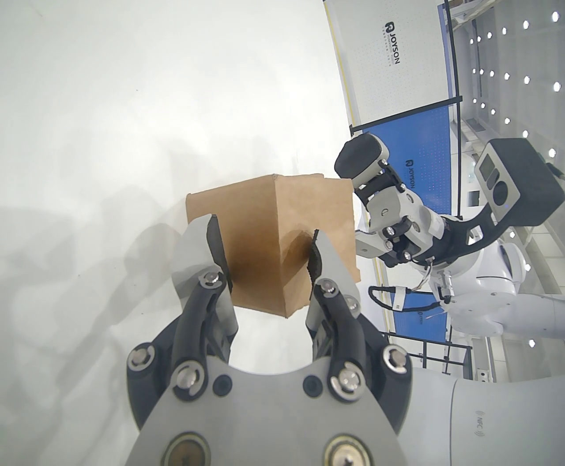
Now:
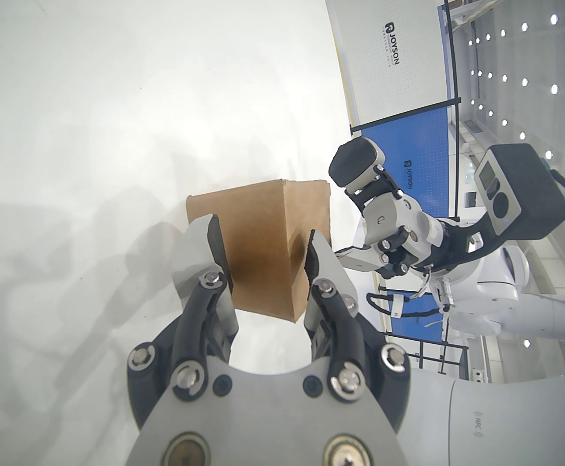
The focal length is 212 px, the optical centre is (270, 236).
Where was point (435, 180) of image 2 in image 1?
[438, 179]
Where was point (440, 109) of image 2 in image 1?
[442, 108]
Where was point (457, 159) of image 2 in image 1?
[459, 158]
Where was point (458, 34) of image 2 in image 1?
[459, 32]
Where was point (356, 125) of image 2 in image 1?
[357, 124]
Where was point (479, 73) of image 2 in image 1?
[481, 71]
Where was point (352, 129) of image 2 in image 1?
[353, 129]
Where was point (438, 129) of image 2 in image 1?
[440, 128]
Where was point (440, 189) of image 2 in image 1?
[442, 188]
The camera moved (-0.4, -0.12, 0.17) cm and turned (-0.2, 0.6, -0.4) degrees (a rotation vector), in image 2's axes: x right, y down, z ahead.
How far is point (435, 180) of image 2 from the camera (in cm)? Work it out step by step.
Same point in image 1: (438, 179)
Lens distortion: too large to triangulate
Estimated depth ≈ 252.5 cm
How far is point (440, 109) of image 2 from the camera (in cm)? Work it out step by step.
Same point in image 1: (442, 108)
Lens distortion: too large to triangulate
Estimated depth ≈ 212.6 cm
